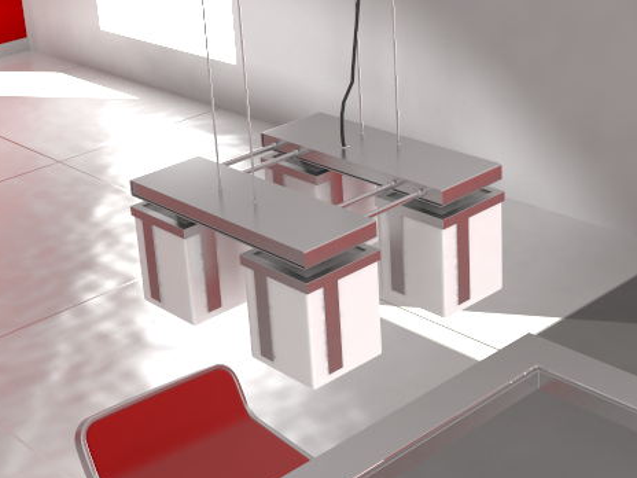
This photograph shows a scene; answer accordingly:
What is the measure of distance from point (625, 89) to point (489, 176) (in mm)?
3814

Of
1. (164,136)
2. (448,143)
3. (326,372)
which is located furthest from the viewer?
(164,136)

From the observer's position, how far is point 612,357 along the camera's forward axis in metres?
4.34

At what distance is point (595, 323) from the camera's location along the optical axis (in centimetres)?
456

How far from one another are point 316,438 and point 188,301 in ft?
8.72

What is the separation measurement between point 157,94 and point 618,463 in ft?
18.7

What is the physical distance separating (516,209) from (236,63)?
207 cm

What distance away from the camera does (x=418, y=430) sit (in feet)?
7.24

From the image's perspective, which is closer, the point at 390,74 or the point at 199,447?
the point at 199,447

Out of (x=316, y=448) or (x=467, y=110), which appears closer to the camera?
(x=316, y=448)

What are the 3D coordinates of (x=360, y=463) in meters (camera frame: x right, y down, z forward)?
(0.07, 0.38, 2.13)

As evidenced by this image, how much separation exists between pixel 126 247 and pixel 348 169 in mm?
4075

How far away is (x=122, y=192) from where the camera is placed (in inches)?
236

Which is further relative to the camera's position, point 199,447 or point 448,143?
point 448,143

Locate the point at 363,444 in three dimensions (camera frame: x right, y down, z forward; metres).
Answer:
(0.08, 0.36, 2.18)

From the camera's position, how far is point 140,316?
15.7ft

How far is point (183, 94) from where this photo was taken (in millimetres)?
7343

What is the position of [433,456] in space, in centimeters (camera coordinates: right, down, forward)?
(19, 37, 213)

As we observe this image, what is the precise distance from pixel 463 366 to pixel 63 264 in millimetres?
1894

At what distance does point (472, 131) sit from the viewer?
5.68 m

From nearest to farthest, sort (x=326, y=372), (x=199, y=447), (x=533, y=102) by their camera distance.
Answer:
(x=326, y=372)
(x=199, y=447)
(x=533, y=102)

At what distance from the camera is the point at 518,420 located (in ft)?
7.28

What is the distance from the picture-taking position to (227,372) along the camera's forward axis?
2.75 metres
